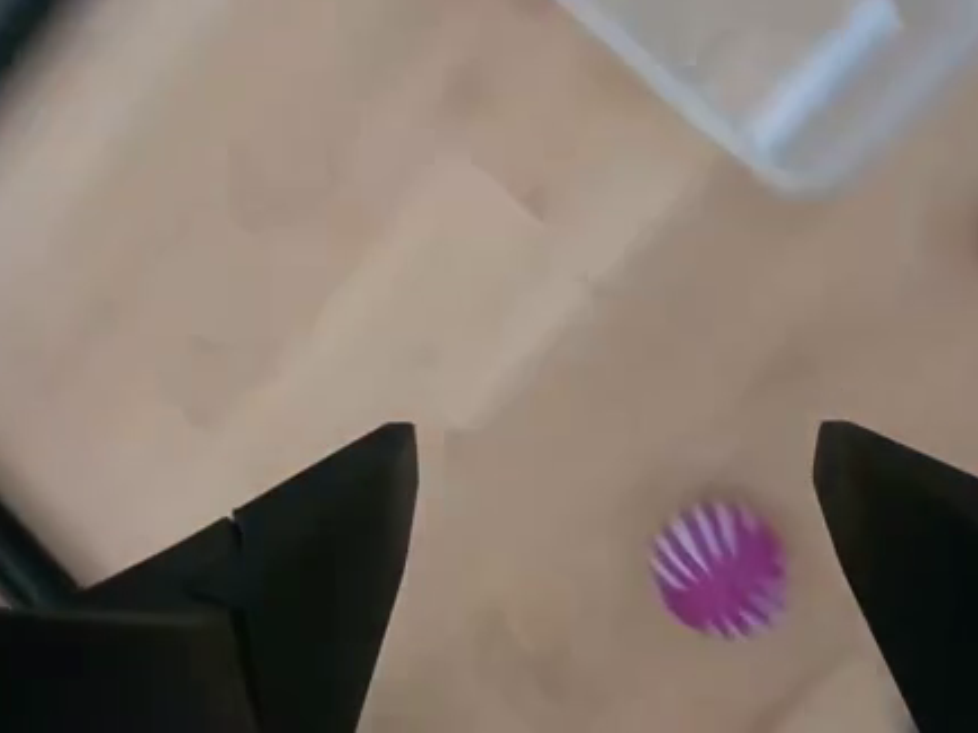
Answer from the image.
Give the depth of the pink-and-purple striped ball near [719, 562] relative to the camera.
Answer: 31.0 centimeters or so.
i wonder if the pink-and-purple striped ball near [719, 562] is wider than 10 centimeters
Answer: no
